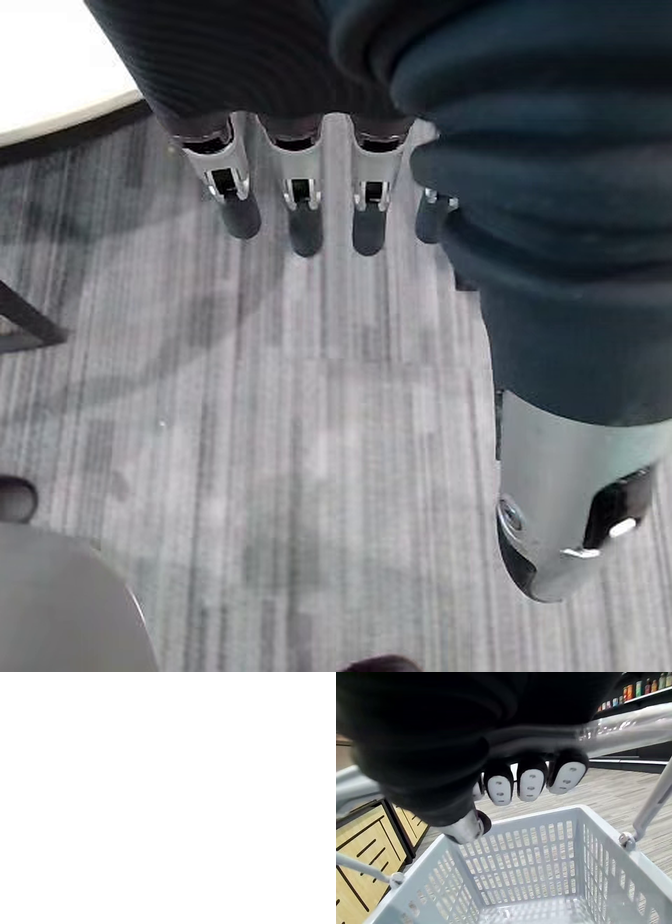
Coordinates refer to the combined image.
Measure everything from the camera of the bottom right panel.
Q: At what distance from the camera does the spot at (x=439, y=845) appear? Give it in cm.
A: 27.2 centimeters
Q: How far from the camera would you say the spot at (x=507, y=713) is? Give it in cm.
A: 5.6 centimeters
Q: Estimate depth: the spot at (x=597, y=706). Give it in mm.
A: 63 millimeters
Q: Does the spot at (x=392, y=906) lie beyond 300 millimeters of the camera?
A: no
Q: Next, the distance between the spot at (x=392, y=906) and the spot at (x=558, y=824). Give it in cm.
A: 25.4 centimeters
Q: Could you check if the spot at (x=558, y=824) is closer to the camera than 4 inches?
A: no
